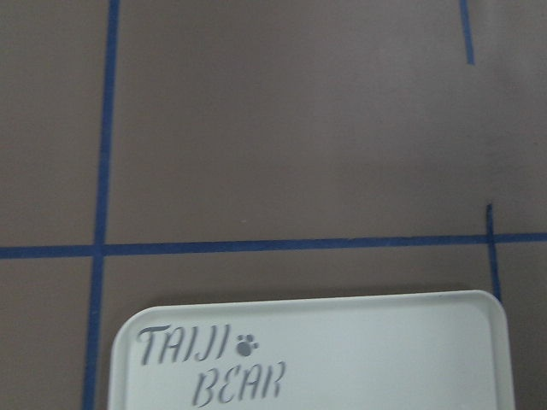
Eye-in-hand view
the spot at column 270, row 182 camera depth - 0.39 metres.
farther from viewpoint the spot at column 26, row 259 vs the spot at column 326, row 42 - The spot at column 326, row 42.
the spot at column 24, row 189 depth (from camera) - 0.34 metres.
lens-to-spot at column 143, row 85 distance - 0.38 metres.
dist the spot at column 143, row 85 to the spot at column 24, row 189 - 0.14 metres.
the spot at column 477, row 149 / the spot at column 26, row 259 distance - 0.47 metres.
